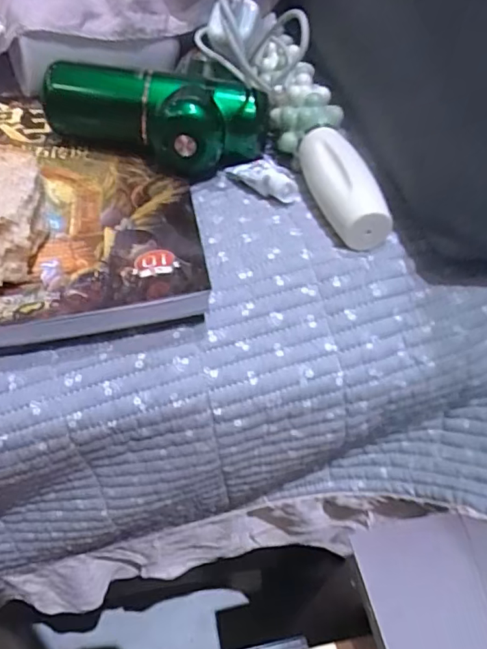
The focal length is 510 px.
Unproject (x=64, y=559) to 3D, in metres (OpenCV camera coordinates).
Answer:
(-0.112, 0.147, 0.320)

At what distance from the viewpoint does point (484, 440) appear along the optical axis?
10.80 inches

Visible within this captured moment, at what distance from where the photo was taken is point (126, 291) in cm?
22.4

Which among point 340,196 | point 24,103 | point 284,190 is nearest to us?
point 340,196

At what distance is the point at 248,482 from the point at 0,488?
4.85 inches

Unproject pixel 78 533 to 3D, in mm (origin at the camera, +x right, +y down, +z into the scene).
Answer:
(-92, 117, 286)

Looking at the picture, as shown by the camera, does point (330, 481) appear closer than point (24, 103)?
Yes

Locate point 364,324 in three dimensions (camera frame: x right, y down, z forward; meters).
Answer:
(0.057, 0.000, 0.243)

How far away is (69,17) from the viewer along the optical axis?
34.3 cm

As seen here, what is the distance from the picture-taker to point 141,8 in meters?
0.353

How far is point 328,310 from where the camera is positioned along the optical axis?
24.6 cm

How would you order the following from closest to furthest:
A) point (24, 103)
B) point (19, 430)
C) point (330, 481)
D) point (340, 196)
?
point (19, 430), point (340, 196), point (330, 481), point (24, 103)

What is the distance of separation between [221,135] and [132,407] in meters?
0.170

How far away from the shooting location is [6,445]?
224 millimetres

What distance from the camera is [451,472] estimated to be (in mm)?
279

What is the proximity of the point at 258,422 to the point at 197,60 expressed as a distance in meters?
0.243

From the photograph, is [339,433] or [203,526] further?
[203,526]

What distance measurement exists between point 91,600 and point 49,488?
0.142m

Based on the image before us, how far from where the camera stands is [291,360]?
0.238 meters

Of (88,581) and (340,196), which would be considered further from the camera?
(88,581)

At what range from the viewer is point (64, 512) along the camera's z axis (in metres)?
0.277

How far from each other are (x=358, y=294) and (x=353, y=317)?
1.2cm

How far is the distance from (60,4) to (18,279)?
0.226 m
